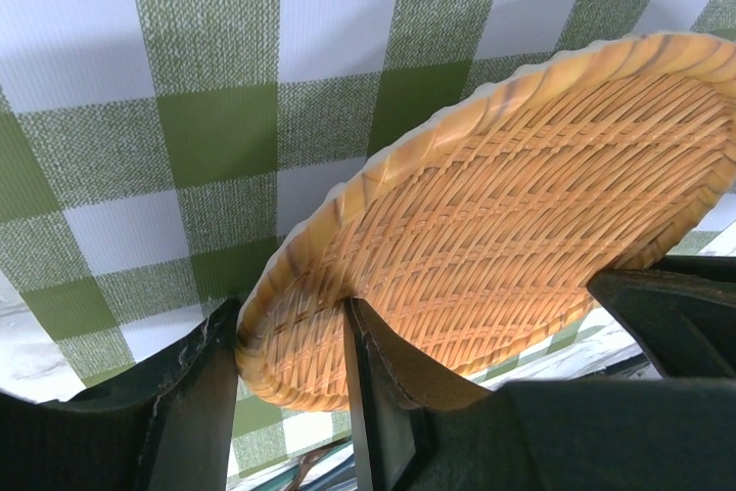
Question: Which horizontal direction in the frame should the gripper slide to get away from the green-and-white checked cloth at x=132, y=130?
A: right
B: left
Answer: A

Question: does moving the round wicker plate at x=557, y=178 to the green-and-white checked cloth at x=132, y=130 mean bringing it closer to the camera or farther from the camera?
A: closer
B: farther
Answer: A

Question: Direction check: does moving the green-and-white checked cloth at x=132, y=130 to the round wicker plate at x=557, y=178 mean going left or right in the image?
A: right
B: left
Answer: A

